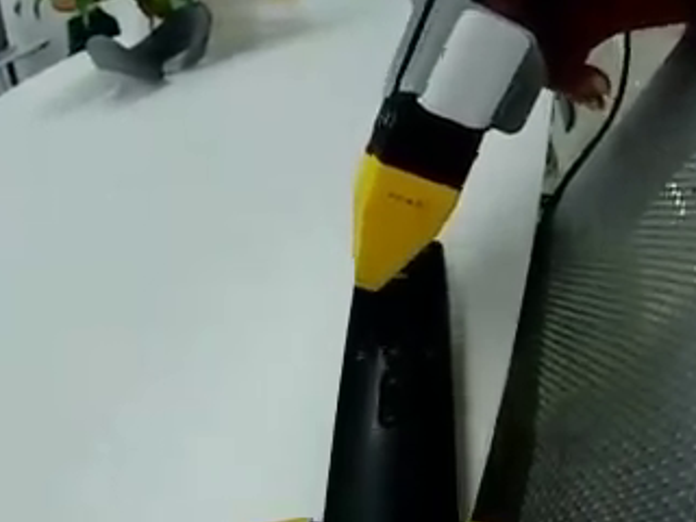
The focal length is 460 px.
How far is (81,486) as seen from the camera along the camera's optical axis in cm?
13.5

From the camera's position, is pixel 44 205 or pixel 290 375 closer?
pixel 290 375

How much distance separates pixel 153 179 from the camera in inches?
12.15

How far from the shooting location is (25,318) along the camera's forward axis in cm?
20.7

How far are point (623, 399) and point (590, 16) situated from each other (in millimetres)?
131

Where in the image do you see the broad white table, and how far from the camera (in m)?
(68,366), 0.180 m

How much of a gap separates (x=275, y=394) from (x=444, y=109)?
11.4 centimetres

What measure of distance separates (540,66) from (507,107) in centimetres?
1.6

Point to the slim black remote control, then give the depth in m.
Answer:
(394,431), 0.123 m

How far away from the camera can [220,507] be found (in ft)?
0.426

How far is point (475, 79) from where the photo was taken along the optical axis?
0.375ft

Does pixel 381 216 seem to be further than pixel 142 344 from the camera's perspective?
No

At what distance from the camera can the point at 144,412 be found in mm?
161

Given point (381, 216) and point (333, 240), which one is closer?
point (381, 216)

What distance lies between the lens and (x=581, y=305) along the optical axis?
16.4 centimetres

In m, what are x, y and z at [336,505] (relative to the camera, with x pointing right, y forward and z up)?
(-0.004, 0.108, -0.063)

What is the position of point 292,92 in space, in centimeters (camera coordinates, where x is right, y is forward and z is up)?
(-5.5, 41.7, 16.0)

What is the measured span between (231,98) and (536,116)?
11.14 inches

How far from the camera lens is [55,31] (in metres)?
2.157
